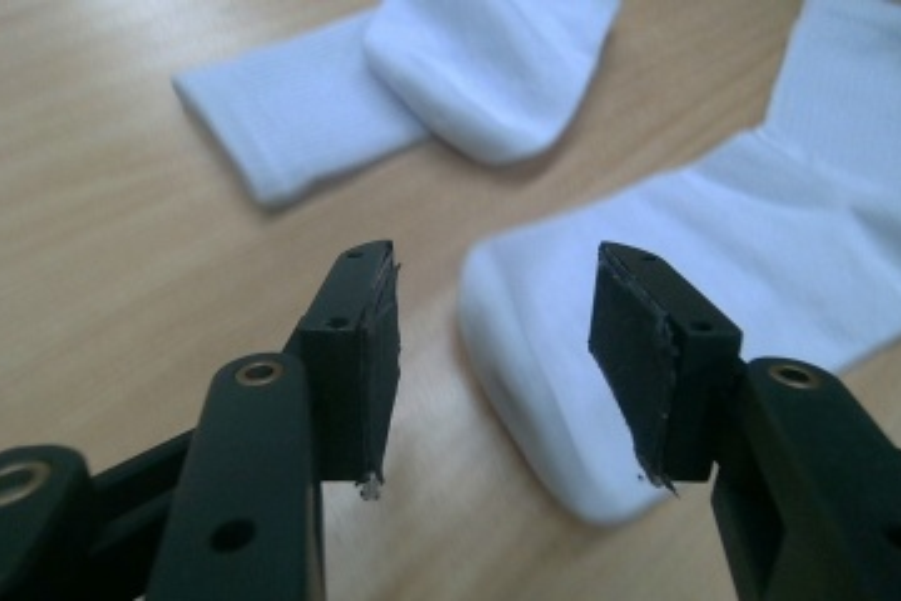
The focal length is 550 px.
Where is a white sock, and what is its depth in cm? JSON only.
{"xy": [484, 61], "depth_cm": 21.1}
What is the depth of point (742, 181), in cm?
19.2
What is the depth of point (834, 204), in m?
0.19
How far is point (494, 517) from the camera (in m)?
0.13
